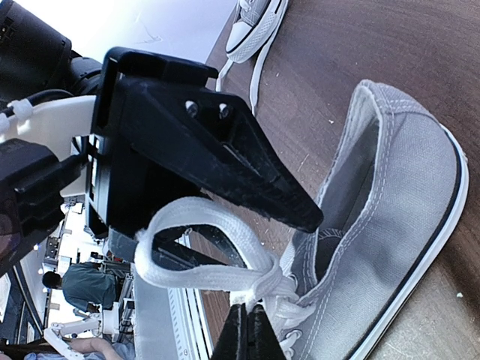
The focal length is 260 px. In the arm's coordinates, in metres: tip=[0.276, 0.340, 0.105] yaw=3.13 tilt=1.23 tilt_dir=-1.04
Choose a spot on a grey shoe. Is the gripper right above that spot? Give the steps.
Grey shoe: pixel (392, 196)
Spot straight below the gripper: (310, 310)
Error right in the image ≈ 0.050 m
Error up in the image ≈ 0.043 m
Image right, in the arm's axes = (cos(yaw), sin(yaw)) = (cos(3.13), sin(3.13)) = (-1.000, 0.012)
Image up, in the arm's axes = (-sin(yaw), cos(yaw)) = (-0.012, -1.000)
Move = error right · image right + error up · image up = 0.050 · (-1.000, 0.012) + 0.043 · (-0.012, -1.000) = (-0.051, -0.042) m
New position = tip + move = (0.276, 0.340) + (-0.051, -0.042) = (0.225, 0.298) m
Length of the move = √((-0.051)² + (-0.042)²) = 0.066 m
Lined up (within 0.02 m)? 0.066 ≥ 0.02, so no
